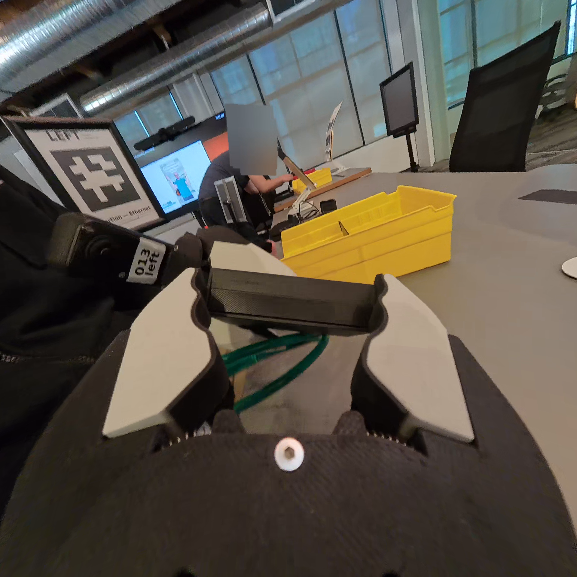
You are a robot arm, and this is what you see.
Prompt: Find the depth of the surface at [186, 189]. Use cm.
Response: I'd estimate 349.3 cm.

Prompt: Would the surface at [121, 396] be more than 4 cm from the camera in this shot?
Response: yes

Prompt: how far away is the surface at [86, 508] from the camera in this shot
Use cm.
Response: 4.5 cm, roughly.

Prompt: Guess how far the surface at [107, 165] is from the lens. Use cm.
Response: Roughly 67.5 cm.

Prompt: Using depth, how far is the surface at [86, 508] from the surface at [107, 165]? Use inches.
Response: About 34.4 in apart.

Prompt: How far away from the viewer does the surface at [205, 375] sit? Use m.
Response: The camera is 0.069 m from the surface at [205, 375].

